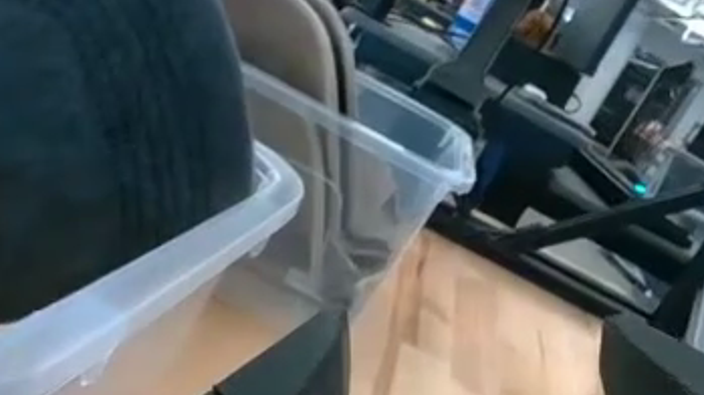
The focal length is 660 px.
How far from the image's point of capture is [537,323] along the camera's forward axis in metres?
0.56

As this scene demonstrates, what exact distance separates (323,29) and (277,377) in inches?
11.94

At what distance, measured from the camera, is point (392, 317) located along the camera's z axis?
45.5cm

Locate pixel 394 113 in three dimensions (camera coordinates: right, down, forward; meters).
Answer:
(0.031, -0.059, 0.465)

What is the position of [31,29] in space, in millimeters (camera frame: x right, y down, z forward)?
(-82, -43, 180)

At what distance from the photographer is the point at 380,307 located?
1.508 ft

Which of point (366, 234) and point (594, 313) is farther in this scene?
point (594, 313)

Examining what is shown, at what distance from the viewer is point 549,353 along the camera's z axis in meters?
0.51

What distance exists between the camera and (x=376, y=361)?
15.85 inches

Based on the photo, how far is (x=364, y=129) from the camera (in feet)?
1.15

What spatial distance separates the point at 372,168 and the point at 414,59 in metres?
0.45

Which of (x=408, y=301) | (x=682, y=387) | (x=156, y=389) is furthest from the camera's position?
(x=408, y=301)

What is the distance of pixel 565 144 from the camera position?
0.82m

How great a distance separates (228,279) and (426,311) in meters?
0.16

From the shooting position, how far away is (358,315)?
425mm

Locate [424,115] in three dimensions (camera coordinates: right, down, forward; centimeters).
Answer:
(5.3, -5.8, 46.3)

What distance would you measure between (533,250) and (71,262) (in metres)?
0.54

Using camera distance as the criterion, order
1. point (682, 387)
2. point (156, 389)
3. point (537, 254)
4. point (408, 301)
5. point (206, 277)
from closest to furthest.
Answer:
point (682, 387) < point (206, 277) < point (156, 389) < point (408, 301) < point (537, 254)

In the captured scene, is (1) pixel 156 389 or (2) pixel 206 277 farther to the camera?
(1) pixel 156 389

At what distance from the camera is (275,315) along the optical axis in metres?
0.40

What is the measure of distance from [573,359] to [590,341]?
0.05 m

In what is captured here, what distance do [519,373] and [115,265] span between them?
0.34 meters

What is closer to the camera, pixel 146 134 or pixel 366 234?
pixel 146 134
